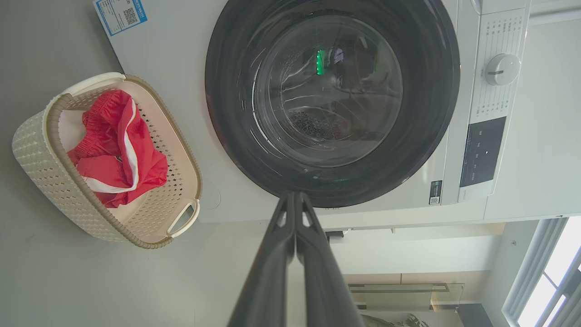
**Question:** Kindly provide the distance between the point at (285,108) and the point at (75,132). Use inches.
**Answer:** Just about 13.3 in.

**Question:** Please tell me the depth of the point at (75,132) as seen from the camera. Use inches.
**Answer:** 12.8 in from the camera.

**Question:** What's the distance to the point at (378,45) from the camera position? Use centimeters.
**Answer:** Estimated at 34.9 cm.

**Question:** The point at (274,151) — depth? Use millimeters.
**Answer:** It's roughly 450 mm from the lens.

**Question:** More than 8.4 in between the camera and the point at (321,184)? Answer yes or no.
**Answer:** yes

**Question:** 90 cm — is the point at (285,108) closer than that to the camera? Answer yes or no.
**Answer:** yes

